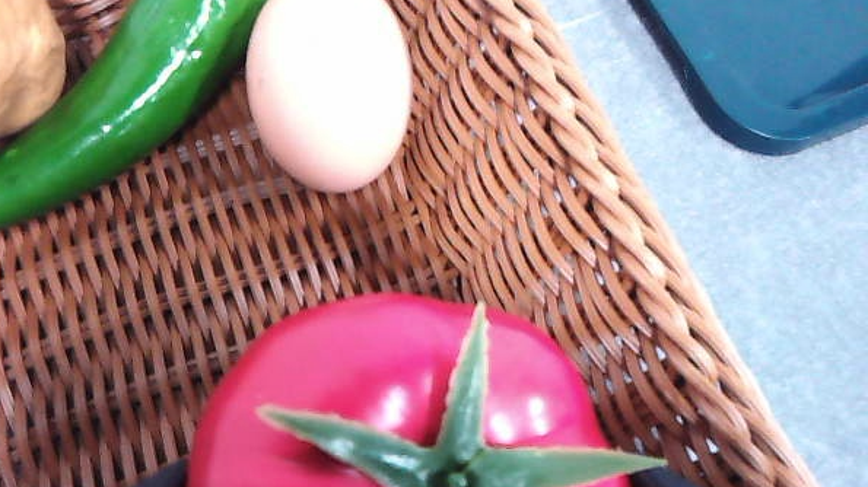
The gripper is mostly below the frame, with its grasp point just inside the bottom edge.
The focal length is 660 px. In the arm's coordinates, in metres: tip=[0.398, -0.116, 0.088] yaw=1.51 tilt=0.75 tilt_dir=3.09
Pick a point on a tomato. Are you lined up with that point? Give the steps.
Tomato: pixel (409, 483)
Spot straight below the gripper: (417, 475)
Error right in the image ≈ -0.002 m
Error up in the image ≈ -0.006 m
Image right, in the arm's axes = (cos(yaw), sin(yaw)) = (cos(1.51), sin(1.51)) = (0.061, 0.998)
Image up, in the arm's axes = (-sin(yaw), cos(yaw)) = (-0.998, 0.061)
Move = error right * image right + error up * image up = -0.002 * (0.061, 0.998) + (-0.006) * (-0.998, 0.061) = (0.006, -0.002) m
Goal = tip + move = (0.398, -0.116) + (0.006, -0.002) = (0.404, -0.118) m
Distance to move = sqrt(0.006^2 + (-0.002)^2) = 0.006 m
Lined up (within 0.02 m)? 0.006 < 0.02, so yes
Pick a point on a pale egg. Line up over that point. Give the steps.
Pale egg: pixel (328, 79)
Spot straight below the gripper: (417, 475)
Error right in the image ≈ -0.021 m
Error up in the image ≈ 0.097 m
Image right, in the arm's axes = (cos(yaw), sin(yaw)) = (cos(1.51), sin(1.51)) = (0.061, 0.998)
Image up, in the arm's axes = (-sin(yaw), cos(yaw)) = (-0.998, 0.061)
Move = error right * image right + error up * image up = -0.021 * (0.061, 0.998) + 0.097 * (-0.998, 0.061) = (-0.098, -0.015) m
Goal = tip + move = (0.398, -0.116) + (-0.098, -0.015) = (0.300, -0.131) m
Distance to move = sqrt((-0.098)^2 + (-0.015)^2) = 0.099 m
Lined up to begin with (within 0.02 m)? 0.099 >= 0.02, so no
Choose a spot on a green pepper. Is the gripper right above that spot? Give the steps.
Green pepper: pixel (110, 89)
Spot straight below the gripper: (417, 475)
Error right in the image ≈ -0.080 m
Error up in the image ≈ 0.103 m
Image right, in the arm's axes = (cos(yaw), sin(yaw)) = (cos(1.51), sin(1.51)) = (0.061, 0.998)
Image up, in the arm's axes = (-sin(yaw), cos(yaw)) = (-0.998, 0.061)
Move = error right * image right + error up * image up = -0.080 * (0.061, 0.998) + 0.103 * (-0.998, 0.061) = (-0.108, -0.074) m
Goal = tip + move = (0.398, -0.116) + (-0.108, -0.074) = (0.290, -0.190) m
Distance to move = sqrt((-0.108)^2 + (-0.074)^2) = 0.131 m
Lined up (within 0.02 m)? 0.131 >= 0.02, so no
